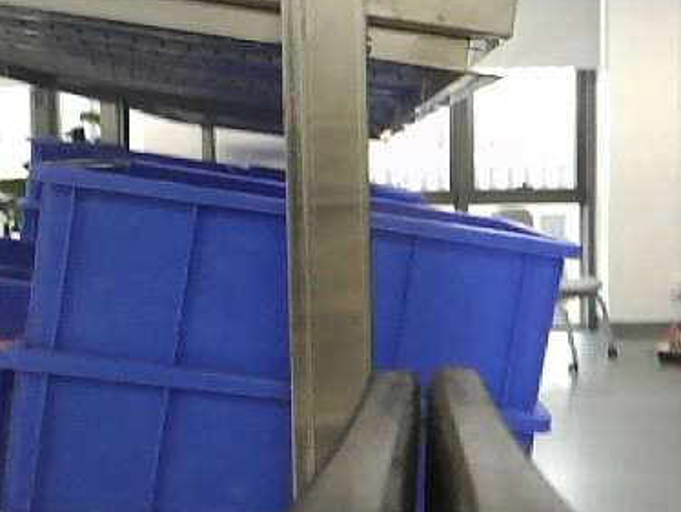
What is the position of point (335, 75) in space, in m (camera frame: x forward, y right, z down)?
(0.669, -0.003, -0.135)

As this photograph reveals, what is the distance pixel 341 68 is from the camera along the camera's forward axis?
66.8 cm

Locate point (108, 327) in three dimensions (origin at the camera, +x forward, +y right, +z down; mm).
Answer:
(794, -196, 60)

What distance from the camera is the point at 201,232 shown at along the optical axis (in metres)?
0.78

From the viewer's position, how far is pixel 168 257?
0.79 m

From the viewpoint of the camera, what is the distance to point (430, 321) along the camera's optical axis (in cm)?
79.5

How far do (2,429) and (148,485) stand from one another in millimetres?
151

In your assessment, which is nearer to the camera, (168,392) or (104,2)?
(104,2)

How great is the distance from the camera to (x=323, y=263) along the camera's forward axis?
0.69 meters

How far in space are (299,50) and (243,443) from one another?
0.35 metres

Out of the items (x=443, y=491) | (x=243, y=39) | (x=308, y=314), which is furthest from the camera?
(x=243, y=39)

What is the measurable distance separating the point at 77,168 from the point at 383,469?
2.326 feet

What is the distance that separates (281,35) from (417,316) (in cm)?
26.7

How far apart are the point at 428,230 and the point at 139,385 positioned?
0.920ft

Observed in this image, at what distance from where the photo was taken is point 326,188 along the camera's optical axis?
2.231ft

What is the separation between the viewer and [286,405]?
2.619ft

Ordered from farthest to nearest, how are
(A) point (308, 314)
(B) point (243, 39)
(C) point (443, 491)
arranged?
(B) point (243, 39)
(A) point (308, 314)
(C) point (443, 491)

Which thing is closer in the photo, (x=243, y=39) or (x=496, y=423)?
(x=496, y=423)

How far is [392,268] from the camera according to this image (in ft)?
2.56

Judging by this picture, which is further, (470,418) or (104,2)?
(104,2)

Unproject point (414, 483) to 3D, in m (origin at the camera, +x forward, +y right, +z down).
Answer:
(0.097, 0.008, 0.024)

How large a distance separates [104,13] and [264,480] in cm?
41.7

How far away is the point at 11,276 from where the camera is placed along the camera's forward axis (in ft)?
4.00
